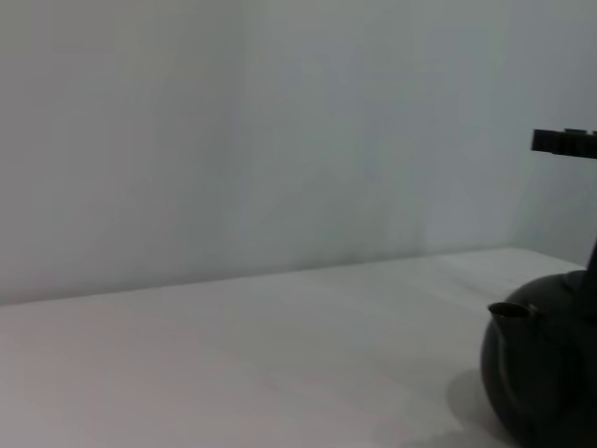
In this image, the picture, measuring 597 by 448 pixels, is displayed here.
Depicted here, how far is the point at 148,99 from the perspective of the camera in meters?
0.449

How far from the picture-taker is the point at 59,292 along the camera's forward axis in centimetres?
46.2

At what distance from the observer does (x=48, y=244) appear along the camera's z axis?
44.5 centimetres

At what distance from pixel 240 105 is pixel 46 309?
220 mm

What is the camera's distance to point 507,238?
2.476 ft

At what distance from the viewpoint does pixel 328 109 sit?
550 millimetres

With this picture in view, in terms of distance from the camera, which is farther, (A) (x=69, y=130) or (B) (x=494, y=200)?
(B) (x=494, y=200)

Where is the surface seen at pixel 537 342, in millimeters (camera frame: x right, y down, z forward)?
(123, 61, 310)

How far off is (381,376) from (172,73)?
0.888ft

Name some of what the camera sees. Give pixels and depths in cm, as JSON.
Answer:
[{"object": "bare pale grey wall", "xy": [282, 117], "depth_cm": 52.6}]

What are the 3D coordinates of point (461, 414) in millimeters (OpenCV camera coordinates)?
(101, 119, 372)

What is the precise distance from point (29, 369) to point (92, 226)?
0.129 m

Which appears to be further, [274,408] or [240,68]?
[240,68]

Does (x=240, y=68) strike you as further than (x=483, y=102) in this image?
No

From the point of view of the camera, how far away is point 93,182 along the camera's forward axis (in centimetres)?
44.8

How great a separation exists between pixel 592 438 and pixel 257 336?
23.0cm

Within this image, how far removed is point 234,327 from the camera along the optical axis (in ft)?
1.480

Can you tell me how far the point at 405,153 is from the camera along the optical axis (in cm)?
61.8
